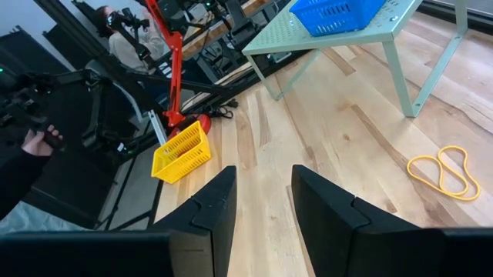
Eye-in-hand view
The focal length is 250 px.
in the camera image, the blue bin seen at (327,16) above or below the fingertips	above
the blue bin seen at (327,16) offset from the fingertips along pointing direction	30 centimetres
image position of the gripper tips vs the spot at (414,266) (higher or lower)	higher
